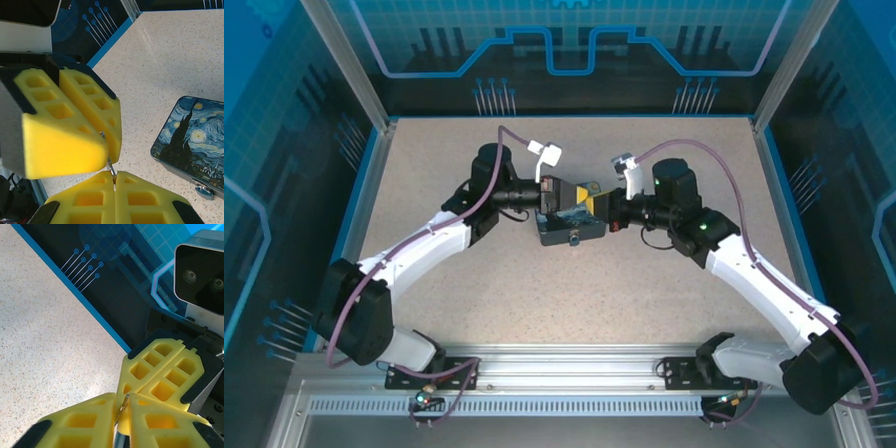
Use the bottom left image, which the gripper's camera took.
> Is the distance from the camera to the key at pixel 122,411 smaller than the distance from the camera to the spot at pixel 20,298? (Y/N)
Y
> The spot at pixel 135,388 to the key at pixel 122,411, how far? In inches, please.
Approximately 0.6 in.
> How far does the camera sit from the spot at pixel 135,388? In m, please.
Approximately 0.106 m.
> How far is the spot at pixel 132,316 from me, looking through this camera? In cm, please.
It's about 71.2 cm away.
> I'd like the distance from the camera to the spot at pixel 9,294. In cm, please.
Close to 44.6 cm.
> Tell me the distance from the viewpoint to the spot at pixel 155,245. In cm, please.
Roughly 58.1 cm from the viewpoint.
